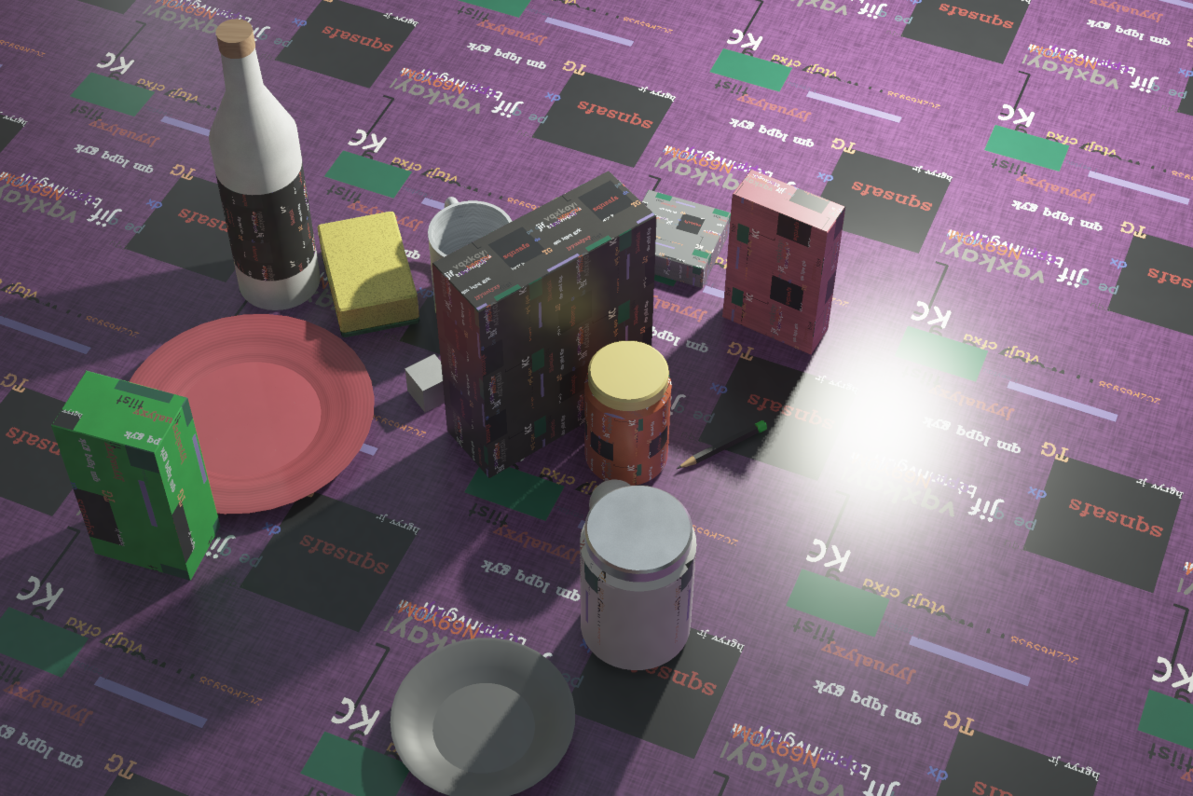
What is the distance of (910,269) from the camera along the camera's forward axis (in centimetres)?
184.6

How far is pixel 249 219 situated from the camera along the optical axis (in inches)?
67.70

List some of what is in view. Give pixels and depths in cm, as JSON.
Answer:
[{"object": "pencil", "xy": [725, 444], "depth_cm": 170.4}, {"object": "jar", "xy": [637, 577], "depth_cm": 146.6}]

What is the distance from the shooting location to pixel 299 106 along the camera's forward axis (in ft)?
6.514

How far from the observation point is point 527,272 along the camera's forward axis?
154.7 centimetres

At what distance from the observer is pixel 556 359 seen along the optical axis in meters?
1.634

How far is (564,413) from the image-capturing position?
1.696 metres

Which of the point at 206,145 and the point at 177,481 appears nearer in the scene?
the point at 177,481

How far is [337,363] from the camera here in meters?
1.755

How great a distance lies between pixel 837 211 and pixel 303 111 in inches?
23.81

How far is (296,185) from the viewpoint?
5.629 feet

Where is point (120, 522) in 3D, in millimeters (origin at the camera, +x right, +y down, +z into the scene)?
(-385, 101, 1585)

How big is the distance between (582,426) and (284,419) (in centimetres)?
26.2

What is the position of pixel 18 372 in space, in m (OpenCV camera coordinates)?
(-0.521, -0.023, 1.764)

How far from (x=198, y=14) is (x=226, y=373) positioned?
0.506 metres

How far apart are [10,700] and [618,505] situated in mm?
508

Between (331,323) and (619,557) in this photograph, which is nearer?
(619,557)

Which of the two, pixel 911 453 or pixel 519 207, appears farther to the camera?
pixel 519 207
